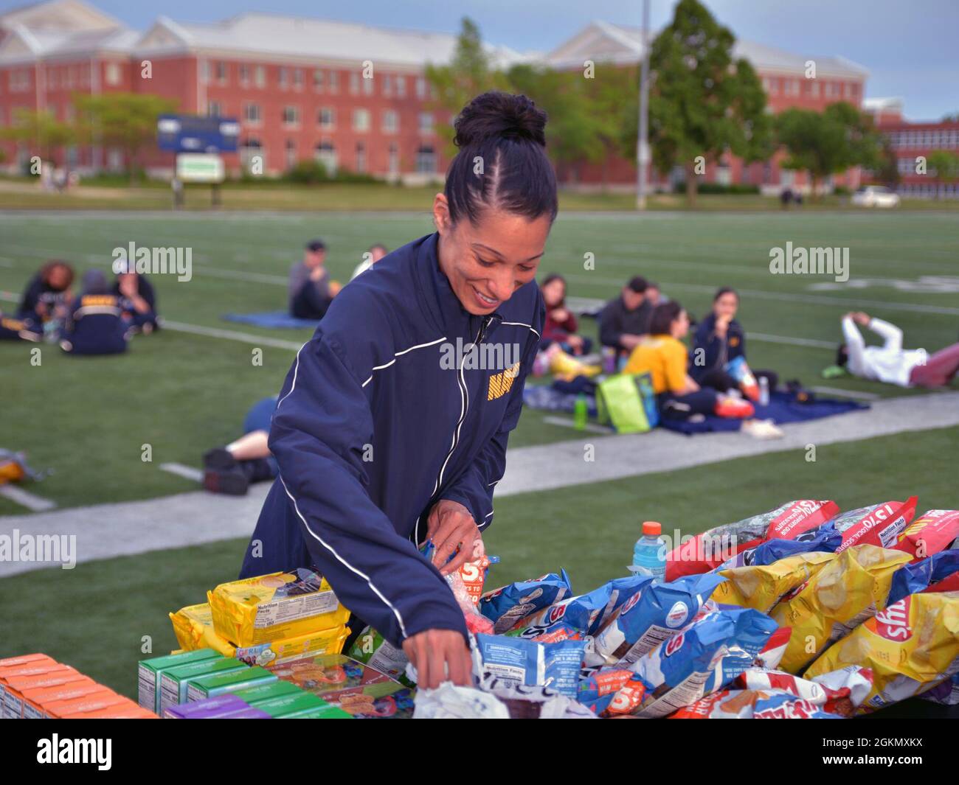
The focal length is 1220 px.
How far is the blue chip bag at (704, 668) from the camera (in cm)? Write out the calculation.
Edges: (634, 716), (775, 622)
Actual size ≈ 42.8 cm
Apparent size = sqrt((775 - 634)^2 + (716 - 622)^2) = 169 px
Depth = focal length * actual size / apparent size = 1220 * 42.8 / 169 = 309.0 cm
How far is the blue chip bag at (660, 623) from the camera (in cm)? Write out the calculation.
Edges: (586, 662), (716, 571)
Actual size ≈ 42.4 cm
Apparent size = sqrt((716 - 586)^2 + (662 - 571)^2) = 159 px
Depth = focal length * actual size / apparent size = 1220 * 42.4 / 159 = 325.3 cm
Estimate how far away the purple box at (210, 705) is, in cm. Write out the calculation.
Edges: (170, 706), (249, 706)
Actual size ≈ 18.7 cm
Apparent size = 249 - 170 = 79 px
Depth = focal length * actual size / apparent size = 1220 * 18.7 / 79 = 288.8 cm
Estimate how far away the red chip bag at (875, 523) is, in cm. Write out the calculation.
Edges: (833, 525), (916, 507)
Actual size ≈ 28.5 cm
Apparent size = sqrt((916 - 833)^2 + (525 - 507)^2) = 85 px
Depth = focal length * actual size / apparent size = 1220 * 28.5 / 85 = 409.1 cm
